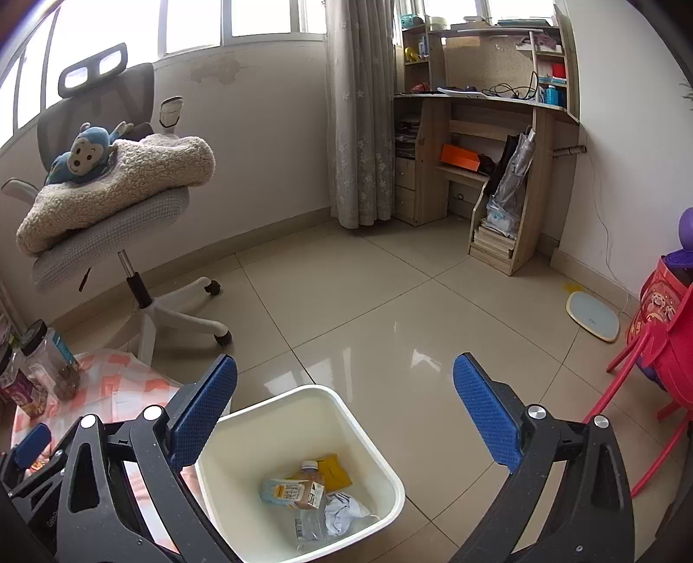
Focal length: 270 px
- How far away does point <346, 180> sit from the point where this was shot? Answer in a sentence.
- The estimated depth of point <346, 180> from the camera is 118.7 centimetres.
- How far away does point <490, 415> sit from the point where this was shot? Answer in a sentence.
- The estimated depth of point <490, 415> from the camera is 7.3 centimetres.
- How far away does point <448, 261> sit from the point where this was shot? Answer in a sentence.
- The estimated depth of point <448, 261> from the camera is 111.6 centimetres.
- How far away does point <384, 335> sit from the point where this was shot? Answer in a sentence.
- The estimated depth of point <384, 335> from the camera is 79.5 centimetres.
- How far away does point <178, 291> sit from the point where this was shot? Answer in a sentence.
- The estimated depth of point <178, 291> from the camera is 84.3 centimetres.
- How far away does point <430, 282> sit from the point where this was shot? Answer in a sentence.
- The estimated depth of point <430, 282> from the camera is 99.8 centimetres.
